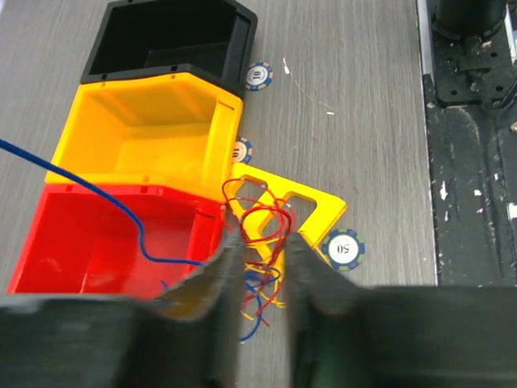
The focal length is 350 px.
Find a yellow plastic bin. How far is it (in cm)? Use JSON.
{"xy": [150, 131], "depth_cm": 43.9}
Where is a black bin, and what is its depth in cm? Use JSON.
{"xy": [162, 36], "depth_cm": 46.2}
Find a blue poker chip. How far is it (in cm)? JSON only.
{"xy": [342, 246], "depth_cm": 32.9}
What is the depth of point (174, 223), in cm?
38.3
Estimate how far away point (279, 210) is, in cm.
35.2
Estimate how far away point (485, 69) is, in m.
0.34
